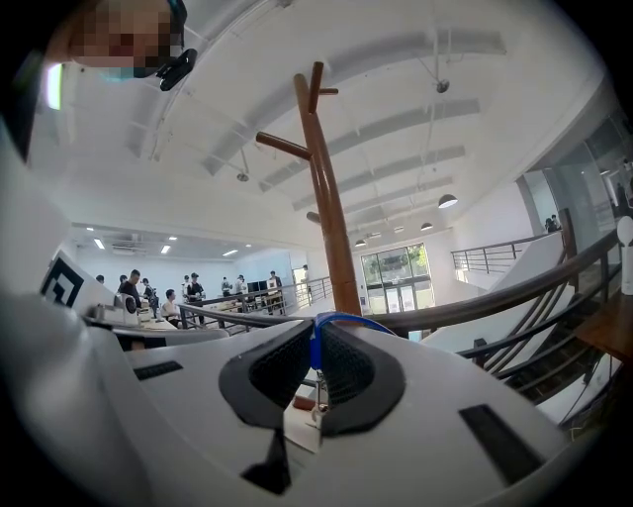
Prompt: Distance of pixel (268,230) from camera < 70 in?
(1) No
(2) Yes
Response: (1)

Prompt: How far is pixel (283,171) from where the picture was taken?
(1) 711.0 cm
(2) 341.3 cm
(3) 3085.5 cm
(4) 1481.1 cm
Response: (2)

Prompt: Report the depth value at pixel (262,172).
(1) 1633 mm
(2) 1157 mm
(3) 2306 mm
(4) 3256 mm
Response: (4)

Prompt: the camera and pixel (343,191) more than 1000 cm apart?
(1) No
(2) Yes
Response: (1)

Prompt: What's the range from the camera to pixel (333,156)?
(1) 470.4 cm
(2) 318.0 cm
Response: (2)

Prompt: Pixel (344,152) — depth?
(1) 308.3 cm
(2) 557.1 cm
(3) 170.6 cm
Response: (1)

